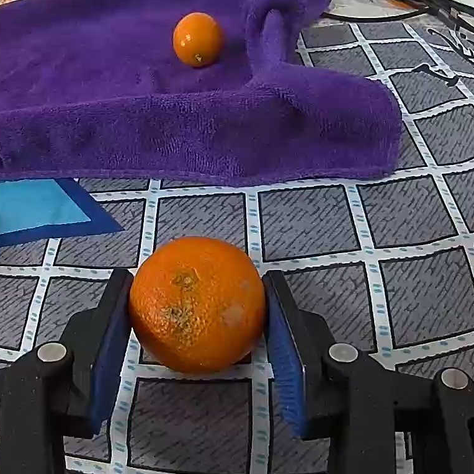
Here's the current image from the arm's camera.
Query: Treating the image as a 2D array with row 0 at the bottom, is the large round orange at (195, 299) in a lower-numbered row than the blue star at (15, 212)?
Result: Yes
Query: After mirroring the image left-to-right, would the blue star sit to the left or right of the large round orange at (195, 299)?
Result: Right
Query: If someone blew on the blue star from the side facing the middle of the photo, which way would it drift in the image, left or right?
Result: Left
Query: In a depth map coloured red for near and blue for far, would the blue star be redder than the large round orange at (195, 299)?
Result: No
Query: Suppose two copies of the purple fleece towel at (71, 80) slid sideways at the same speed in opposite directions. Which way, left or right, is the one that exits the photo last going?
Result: Right
